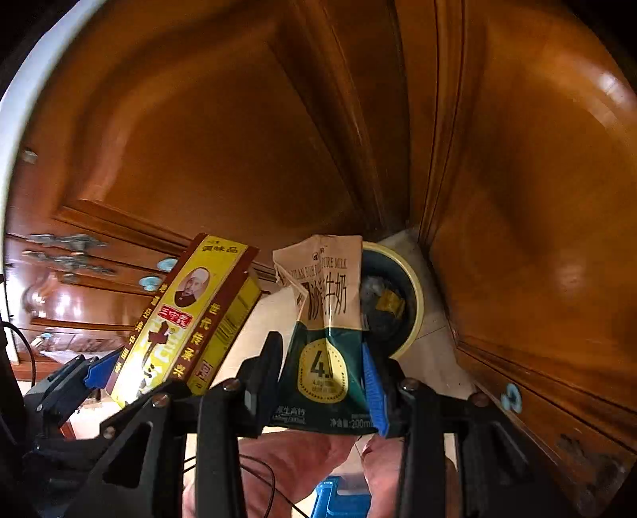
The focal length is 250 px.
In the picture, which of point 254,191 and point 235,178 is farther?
point 254,191

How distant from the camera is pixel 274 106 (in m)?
0.168

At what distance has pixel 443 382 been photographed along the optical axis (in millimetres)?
532

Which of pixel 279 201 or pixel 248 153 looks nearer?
pixel 248 153

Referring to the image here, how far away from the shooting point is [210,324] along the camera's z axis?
0.430ft

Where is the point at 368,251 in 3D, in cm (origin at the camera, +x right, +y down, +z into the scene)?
(9.2, -4.1, 45.2)

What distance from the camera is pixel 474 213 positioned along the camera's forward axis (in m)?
0.196

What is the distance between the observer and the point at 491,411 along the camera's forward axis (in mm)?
57

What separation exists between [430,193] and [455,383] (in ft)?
1.629

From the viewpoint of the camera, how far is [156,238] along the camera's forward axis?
0.266m

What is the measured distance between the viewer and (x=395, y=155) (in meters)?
0.287

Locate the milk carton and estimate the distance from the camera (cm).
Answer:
(325,339), 11.1 cm

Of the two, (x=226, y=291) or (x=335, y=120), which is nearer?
(x=226, y=291)

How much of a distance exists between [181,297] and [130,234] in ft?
0.600

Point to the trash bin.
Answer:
[414,295]

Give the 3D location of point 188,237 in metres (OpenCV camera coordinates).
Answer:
(-0.182, -0.049, 0.301)

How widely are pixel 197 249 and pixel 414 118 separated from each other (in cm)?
24.6

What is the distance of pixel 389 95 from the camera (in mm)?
183

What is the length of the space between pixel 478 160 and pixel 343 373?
0.581ft
